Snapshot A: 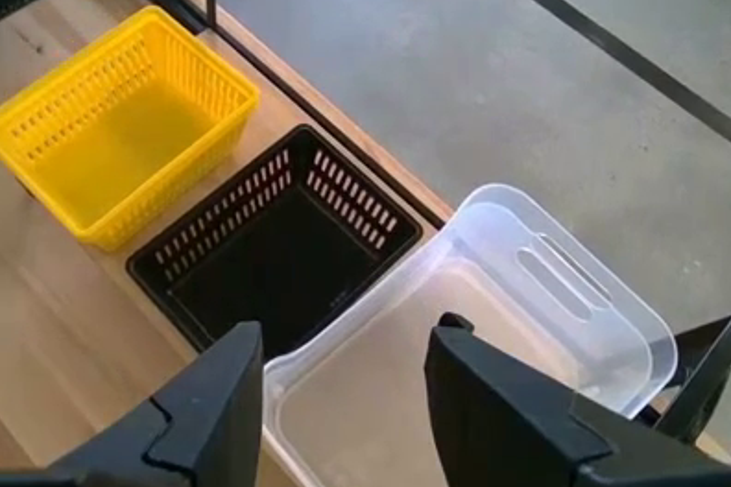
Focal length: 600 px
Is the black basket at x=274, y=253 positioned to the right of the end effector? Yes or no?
No.
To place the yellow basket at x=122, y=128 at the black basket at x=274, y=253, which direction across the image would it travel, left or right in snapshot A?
Right.
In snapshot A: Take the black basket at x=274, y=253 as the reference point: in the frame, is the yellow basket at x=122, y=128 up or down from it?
Up.
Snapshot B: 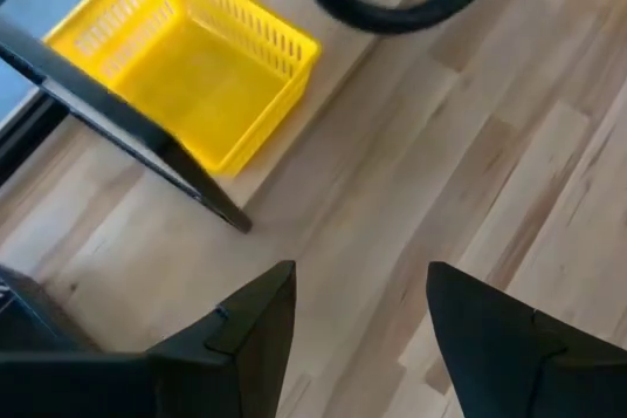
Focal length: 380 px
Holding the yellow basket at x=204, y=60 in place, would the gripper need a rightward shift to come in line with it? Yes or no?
No.
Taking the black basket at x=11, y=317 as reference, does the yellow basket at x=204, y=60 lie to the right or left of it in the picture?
Right.
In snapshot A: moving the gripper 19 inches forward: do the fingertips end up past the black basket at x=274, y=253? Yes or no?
Yes.
